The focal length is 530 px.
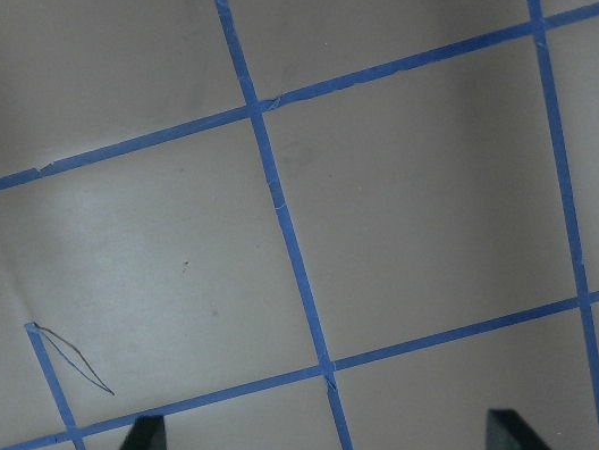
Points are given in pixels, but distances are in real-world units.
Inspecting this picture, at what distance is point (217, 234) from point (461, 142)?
221mm

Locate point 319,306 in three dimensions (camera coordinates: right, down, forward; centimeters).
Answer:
(1.8, 7.2, 47.1)

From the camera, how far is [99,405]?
19.00 inches

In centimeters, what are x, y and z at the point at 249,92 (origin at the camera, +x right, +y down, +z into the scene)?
(-4.2, -10.8, 43.4)

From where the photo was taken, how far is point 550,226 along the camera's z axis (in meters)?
0.464

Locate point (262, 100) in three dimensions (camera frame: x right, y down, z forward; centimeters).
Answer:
(-3.0, -10.2, 43.6)

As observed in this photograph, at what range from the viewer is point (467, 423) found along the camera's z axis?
0.497m

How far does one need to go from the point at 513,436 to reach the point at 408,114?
34.6cm

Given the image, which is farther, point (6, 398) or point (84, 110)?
point (6, 398)

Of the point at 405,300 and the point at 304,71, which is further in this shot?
the point at 405,300

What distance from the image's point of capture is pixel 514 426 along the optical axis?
132 mm

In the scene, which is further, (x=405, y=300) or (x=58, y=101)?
(x=405, y=300)

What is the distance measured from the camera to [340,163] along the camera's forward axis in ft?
1.467

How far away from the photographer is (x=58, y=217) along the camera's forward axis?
449 mm

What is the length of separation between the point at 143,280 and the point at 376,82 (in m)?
0.261

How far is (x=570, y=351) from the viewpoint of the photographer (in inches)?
19.14

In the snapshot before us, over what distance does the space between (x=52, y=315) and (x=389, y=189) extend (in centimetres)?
31.8

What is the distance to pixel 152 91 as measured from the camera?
1.415 ft

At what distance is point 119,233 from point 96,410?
17.2 cm

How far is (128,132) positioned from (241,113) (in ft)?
0.312

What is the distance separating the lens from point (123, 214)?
45.0 cm
